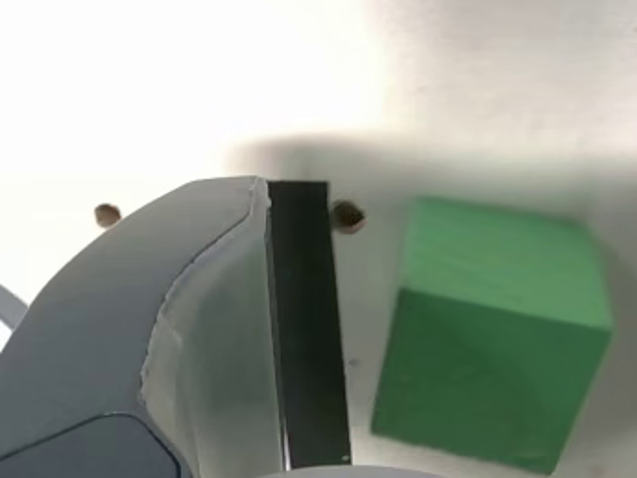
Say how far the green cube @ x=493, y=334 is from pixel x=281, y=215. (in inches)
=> Straight line: 2.5 inches.
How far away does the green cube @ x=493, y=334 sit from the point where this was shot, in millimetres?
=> Close to 139 millimetres.
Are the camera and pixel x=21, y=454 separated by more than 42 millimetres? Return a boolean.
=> true
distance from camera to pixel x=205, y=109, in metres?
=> Maybe 0.171 metres.
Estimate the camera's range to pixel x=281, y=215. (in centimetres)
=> Somewhere near 18.1 centimetres.
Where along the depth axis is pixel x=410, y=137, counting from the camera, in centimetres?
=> It's 16.6 centimetres away.
